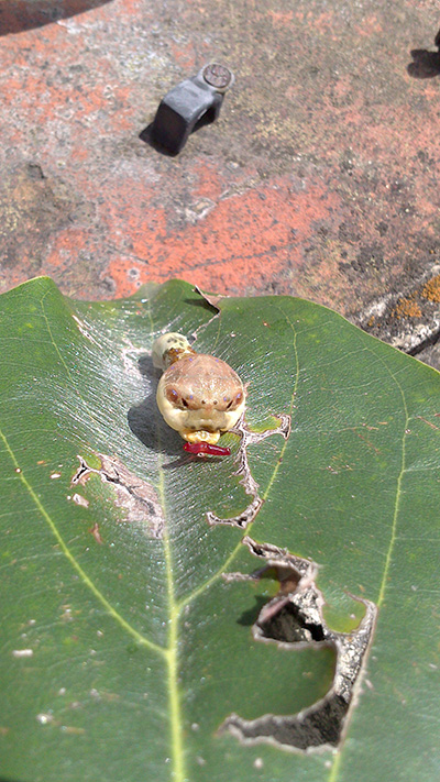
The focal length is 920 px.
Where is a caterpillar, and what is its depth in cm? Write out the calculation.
Position in the image: (197, 394)
Edges: (167, 333), (226, 454)
Span in the image = sqrt((226 - 167)**2 + (454 - 333)**2) = 135 px
True span ~ 2.5 cm
Depth = focal length * true span / span in the image = 920 * 2.5 / 135 = 17.0 cm
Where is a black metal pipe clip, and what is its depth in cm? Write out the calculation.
Position in the image: (190, 107)
Edges: (156, 144), (226, 67)
Span in the image = sqrt((226 - 156)**2 + (144 - 67)**2) = 104 px
True span ~ 2.8 cm
Depth = focal length * true span / span in the image = 920 * 2.8 / 104 = 24.8 cm
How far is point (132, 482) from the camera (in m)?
0.17
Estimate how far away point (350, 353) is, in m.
0.18
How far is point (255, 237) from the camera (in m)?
0.24
